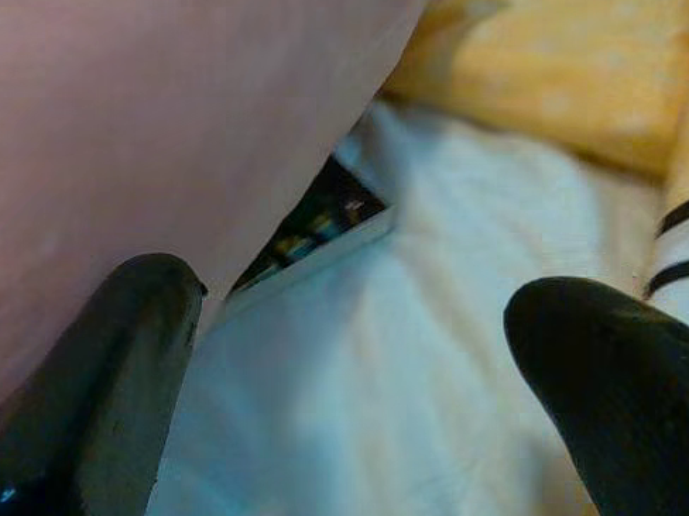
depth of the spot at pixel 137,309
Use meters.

The spot at pixel 137,309 sits about 0.078m away.

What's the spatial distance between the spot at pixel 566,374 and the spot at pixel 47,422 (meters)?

About 0.072m.

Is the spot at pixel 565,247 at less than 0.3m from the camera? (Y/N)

Y.

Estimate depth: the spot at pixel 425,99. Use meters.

0.269m, roughly.

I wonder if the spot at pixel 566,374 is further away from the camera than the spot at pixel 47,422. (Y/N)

Y.

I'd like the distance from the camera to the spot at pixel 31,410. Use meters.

The depth is 0.061m.

